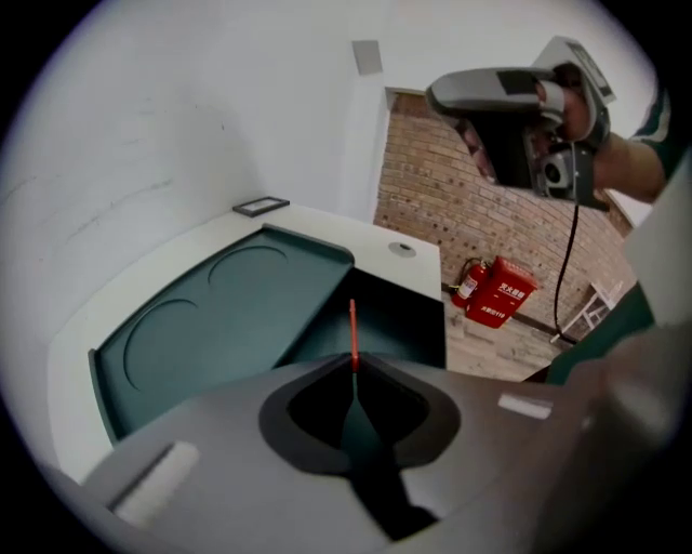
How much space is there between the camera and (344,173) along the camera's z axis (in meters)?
0.931

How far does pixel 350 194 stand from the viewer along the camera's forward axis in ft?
3.313

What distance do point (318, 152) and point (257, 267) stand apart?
759 mm

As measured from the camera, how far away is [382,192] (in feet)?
3.630

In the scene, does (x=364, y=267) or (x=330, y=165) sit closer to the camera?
(x=364, y=267)

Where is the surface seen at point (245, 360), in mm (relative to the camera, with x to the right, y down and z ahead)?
(-63, 53, 85)

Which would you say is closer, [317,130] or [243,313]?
[243,313]

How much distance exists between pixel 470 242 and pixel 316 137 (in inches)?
46.56

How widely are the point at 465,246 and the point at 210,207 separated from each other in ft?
4.687

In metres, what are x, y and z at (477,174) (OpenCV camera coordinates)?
(0.826, -0.638, 0.771)

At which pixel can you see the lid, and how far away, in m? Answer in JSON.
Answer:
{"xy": [217, 315], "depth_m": 0.103}

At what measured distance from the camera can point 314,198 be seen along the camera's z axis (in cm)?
77.8

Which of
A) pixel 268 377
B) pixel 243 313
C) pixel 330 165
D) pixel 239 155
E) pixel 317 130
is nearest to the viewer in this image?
pixel 268 377

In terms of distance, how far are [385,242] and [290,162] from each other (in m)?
0.512

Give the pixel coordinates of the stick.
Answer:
[354,334]

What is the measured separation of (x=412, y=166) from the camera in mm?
926

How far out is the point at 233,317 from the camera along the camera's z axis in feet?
0.344

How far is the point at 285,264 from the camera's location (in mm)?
158

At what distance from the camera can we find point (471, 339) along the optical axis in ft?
3.101
